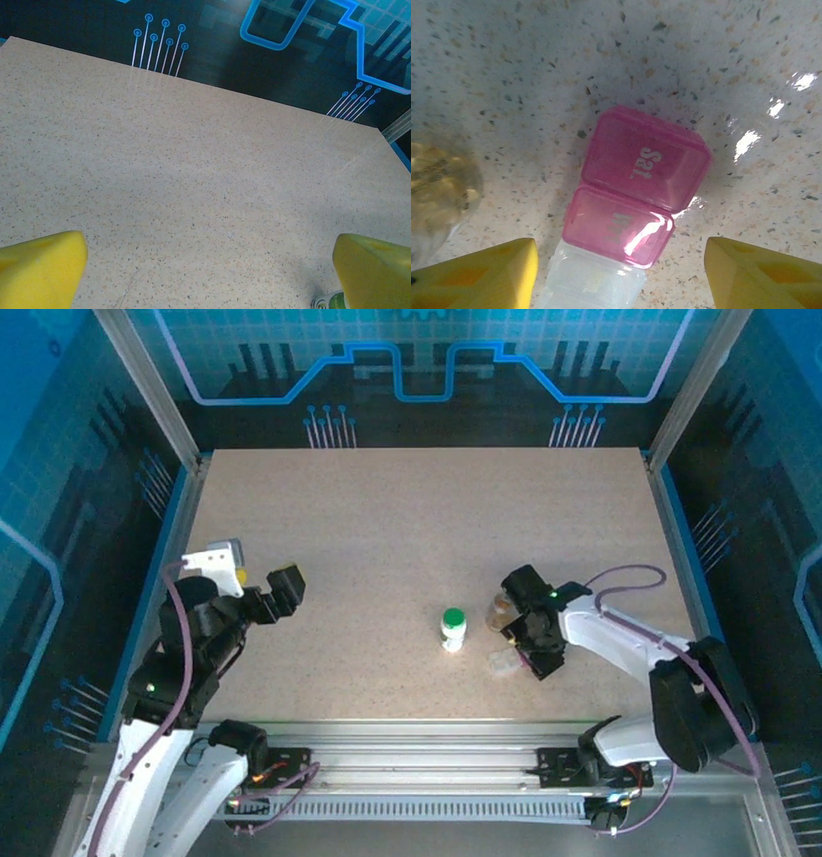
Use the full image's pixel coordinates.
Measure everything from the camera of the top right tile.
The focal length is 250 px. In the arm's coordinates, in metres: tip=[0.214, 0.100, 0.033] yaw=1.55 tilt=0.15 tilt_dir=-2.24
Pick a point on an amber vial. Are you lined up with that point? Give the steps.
Amber vial: pixel (437, 187)
Spot straight below the gripper: (622, 242)
Offset right in the image ~ -0.074 m
Offset up in the image ~ 0.020 m
Image right, in the arm's axes = (cos(yaw), sin(yaw)) = (cos(1.55), sin(1.55)) = (0.021, 1.000)
Image up, in the arm's axes = (-sin(yaw), cos(yaw)) = (-1.000, 0.021)
Move = offset right * image right + offset up * image up = -0.074 * (0.021, 1.000) + 0.020 * (-1.000, 0.021) = (-0.022, -0.074) m
New position = tip + move = (0.214, 0.100) + (-0.022, -0.074) = (0.192, 0.026) m
Distance to move = sqrt((-0.022)**2 + (-0.074)**2) = 0.077 m
Lined up (within 0.02 m)? 0.077 >= 0.02, so no
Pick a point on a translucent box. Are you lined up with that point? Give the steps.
Translucent box: pixel (629, 206)
Spot straight below the gripper: (622, 242)
Offset right in the image ~ 0.003 m
Offset up in the image ~ 0.016 m
Image right, in the arm's axes = (cos(yaw), sin(yaw)) = (cos(1.55), sin(1.55)) = (0.021, 1.000)
Image up, in the arm's axes = (-sin(yaw), cos(yaw)) = (-1.000, 0.021)
Move = offset right * image right + offset up * image up = 0.003 * (0.021, 1.000) + 0.016 * (-1.000, 0.021) = (-0.016, 0.003) m
New position = tip + move = (0.214, 0.100) + (-0.016, 0.003) = (0.198, 0.103) m
Distance to move = sqrt((-0.016)**2 + 0.003**2) = 0.016 m
Lined up (within 0.02 m)? 0.016 < 0.02, so yes
